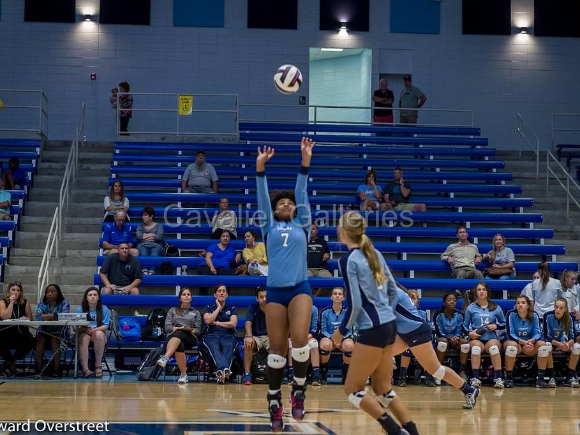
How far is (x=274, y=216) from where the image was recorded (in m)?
7.11

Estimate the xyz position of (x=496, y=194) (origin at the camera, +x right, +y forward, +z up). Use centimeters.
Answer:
(454, 1776, 51)

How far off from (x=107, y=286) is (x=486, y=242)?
7519 millimetres

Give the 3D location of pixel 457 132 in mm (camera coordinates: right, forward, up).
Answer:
(4167, 20161, 2107)

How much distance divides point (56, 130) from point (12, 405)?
1295cm

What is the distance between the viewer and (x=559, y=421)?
840 centimetres

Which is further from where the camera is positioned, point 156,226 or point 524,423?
point 156,226

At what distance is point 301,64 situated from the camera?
21.1 metres

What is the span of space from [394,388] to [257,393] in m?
2.22

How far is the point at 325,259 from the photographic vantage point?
1437 cm

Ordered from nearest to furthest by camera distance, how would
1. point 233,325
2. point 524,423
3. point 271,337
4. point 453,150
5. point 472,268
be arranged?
point 271,337 < point 524,423 < point 233,325 < point 472,268 < point 453,150

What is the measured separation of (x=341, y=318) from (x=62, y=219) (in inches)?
275

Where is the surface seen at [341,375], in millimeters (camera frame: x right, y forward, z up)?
(833, 13196, -2577)

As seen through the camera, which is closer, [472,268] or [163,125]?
[472,268]

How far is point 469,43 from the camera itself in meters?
21.5

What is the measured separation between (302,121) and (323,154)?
1.86 m

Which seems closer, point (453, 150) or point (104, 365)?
point (104, 365)

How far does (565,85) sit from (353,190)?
769cm

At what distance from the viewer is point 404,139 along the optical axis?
63.0 feet

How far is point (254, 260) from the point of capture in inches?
552

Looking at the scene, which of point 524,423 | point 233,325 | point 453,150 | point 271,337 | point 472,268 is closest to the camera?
point 271,337

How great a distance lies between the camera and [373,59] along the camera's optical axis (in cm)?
2128

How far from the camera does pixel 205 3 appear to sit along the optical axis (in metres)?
21.1
